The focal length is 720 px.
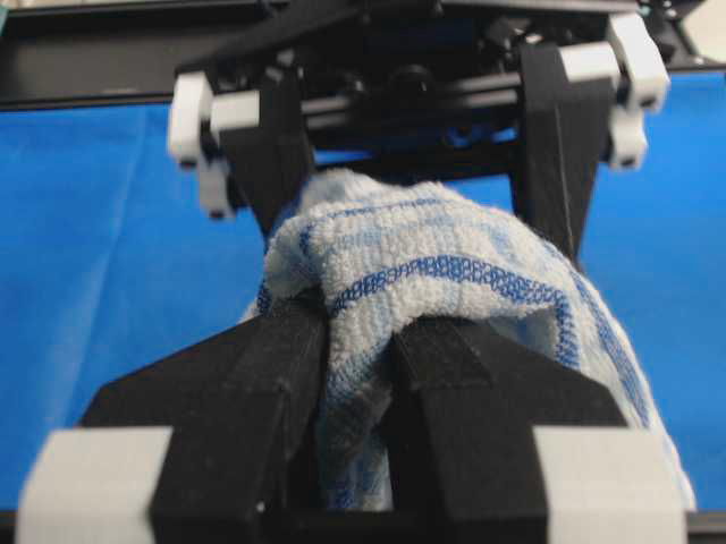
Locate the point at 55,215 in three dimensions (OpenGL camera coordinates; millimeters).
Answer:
(-244, 42, -595)

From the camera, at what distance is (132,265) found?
55.1 cm

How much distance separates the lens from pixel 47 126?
68.0cm

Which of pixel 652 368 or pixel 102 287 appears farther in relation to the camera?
pixel 102 287

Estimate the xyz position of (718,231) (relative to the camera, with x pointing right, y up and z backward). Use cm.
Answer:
(27.8, 2.7, -54.3)

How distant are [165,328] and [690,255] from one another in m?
0.383

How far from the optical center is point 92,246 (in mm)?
568

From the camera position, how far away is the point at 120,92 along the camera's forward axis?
2.365ft

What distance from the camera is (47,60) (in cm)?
78.0

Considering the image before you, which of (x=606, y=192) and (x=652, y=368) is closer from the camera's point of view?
(x=652, y=368)

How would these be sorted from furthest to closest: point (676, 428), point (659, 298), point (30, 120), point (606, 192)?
point (30, 120) → point (606, 192) → point (659, 298) → point (676, 428)

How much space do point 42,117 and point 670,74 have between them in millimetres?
595

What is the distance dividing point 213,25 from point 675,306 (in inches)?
22.81

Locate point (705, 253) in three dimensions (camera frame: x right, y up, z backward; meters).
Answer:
(0.261, 0.010, -0.528)

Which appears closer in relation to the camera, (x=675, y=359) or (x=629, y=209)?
(x=675, y=359)

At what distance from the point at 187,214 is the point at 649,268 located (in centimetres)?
35.7

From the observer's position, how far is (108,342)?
0.500 m

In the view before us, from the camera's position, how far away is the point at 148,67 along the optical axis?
0.757 meters

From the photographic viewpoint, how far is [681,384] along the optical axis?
17.80 inches

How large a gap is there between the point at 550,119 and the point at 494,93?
0.057ft

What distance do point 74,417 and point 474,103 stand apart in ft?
1.202

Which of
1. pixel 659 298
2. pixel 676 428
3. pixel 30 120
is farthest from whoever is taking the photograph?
pixel 30 120

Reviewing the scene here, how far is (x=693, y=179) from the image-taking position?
0.584 m
